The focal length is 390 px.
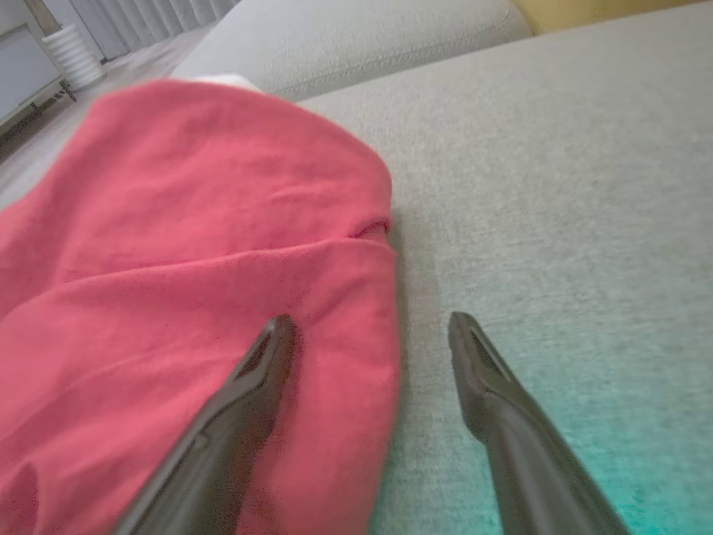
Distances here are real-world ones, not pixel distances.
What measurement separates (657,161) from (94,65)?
145.92 inches

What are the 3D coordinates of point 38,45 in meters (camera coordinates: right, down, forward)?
(-1.989, -1.389, 2.454)

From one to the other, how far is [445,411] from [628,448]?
0.138 feet

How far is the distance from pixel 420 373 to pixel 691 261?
0.281 feet

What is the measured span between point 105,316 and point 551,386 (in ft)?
0.39

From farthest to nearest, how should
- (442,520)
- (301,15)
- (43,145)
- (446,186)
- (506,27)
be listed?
(43,145), (301,15), (506,27), (446,186), (442,520)

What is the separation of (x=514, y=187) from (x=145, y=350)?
13.7 cm

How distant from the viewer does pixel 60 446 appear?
0.08 meters

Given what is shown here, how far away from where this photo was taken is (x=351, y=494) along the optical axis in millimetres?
81

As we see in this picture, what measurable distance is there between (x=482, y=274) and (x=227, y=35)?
2.239 feet

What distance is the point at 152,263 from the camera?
10.9 centimetres

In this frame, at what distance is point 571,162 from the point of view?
0.15 metres

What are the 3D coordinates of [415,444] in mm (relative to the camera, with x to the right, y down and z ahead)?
(15, 45, 95)

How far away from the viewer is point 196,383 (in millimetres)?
92

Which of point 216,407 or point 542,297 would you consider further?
point 542,297

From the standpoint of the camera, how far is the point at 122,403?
8.8cm

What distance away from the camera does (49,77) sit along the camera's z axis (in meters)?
2.50

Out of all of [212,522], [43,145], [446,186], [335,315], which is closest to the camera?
[212,522]

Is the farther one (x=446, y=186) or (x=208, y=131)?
(x=446, y=186)

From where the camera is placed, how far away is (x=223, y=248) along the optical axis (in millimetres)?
107

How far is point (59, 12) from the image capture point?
3006mm

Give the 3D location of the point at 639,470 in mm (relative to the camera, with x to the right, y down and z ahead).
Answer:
(62, 45, 79)

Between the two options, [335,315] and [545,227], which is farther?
[545,227]
